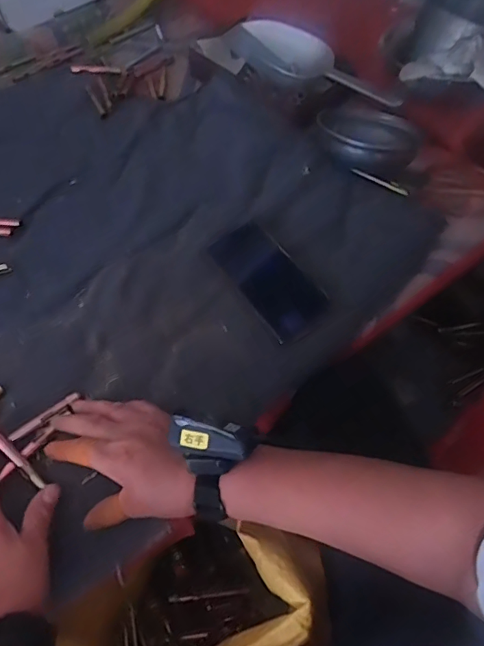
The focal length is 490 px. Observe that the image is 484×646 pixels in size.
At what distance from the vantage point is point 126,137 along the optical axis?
29.06 inches

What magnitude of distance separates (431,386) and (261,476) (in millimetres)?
744

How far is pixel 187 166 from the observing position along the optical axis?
0.71 m

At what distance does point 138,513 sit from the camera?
41.1 centimetres

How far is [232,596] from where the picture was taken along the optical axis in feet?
2.05

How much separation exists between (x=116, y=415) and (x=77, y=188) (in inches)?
14.81

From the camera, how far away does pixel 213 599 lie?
0.63 meters

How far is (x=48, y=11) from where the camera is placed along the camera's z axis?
0.88 metres

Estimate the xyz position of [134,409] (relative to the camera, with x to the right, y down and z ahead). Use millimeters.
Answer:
(-101, 80, 460)

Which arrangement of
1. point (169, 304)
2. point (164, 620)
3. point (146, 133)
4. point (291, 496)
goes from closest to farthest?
point (291, 496), point (169, 304), point (164, 620), point (146, 133)

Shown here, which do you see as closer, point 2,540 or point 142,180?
point 2,540

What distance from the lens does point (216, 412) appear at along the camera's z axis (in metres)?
0.48

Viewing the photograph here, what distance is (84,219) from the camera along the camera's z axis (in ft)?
2.15

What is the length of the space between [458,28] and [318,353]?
20.00 inches

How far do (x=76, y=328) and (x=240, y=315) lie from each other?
18.6 cm

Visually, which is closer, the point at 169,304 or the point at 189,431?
the point at 189,431

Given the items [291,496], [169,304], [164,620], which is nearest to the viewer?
[291,496]

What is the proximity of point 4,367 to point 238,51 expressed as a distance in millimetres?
621

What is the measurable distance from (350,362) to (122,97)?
560 millimetres

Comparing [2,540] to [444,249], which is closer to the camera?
[2,540]

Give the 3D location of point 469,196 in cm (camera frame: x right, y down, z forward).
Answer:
(30.5, -17.0, 66.0)

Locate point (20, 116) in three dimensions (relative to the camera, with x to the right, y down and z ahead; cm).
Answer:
(-33.9, -31.5, 75.3)

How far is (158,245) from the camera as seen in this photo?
0.62 metres
